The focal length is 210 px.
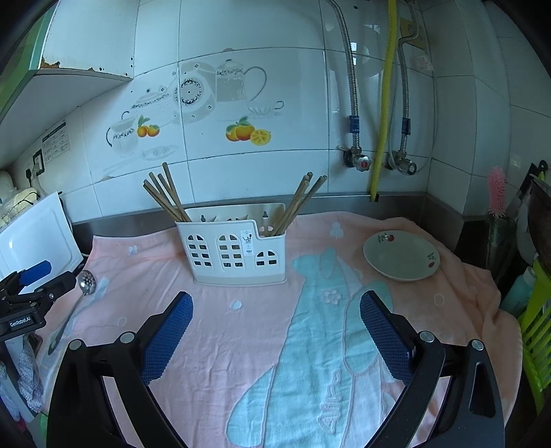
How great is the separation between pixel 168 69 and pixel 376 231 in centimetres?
64.5

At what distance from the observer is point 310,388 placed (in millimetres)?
222

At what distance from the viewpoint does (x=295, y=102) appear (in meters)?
0.40

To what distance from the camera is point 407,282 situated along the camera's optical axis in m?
0.37

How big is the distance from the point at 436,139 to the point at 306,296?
1.808 feet

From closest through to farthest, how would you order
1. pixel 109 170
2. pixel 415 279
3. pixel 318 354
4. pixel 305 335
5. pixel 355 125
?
1. pixel 318 354
2. pixel 305 335
3. pixel 415 279
4. pixel 355 125
5. pixel 109 170

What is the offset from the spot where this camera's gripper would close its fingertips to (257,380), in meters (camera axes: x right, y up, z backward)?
(-0.024, -0.162, -0.108)

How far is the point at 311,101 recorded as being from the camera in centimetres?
39.8

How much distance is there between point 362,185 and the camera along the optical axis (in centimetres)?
50.3

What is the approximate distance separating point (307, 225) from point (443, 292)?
0.35 metres

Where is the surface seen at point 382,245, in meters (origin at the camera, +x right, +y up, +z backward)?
(0.261, -0.028, -0.468)

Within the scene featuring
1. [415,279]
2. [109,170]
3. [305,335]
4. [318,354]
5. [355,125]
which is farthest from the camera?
[109,170]

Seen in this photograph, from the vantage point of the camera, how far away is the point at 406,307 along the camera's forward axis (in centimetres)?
31.6

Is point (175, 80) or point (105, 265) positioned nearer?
point (175, 80)

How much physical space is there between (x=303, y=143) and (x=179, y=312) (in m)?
0.45

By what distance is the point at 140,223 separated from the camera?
0.49 metres

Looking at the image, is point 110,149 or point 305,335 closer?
point 305,335

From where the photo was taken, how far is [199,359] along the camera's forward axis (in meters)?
0.26

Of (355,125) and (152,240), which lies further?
(152,240)

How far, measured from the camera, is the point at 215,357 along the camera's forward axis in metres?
0.27

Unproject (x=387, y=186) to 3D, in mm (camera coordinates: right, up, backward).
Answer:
(304, 130, -503)

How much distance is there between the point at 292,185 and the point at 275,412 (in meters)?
0.46

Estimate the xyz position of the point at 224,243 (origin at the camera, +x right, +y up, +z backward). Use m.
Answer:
(-0.087, -0.015, -0.357)

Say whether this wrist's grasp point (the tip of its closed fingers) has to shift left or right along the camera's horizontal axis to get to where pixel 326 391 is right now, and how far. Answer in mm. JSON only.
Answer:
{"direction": "right", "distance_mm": 67}

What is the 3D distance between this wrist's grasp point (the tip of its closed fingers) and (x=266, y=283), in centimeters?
28.4

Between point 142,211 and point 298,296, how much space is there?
1.474 ft

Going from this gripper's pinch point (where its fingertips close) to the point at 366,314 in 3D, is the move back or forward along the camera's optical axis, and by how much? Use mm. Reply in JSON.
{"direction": "back", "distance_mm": 30}
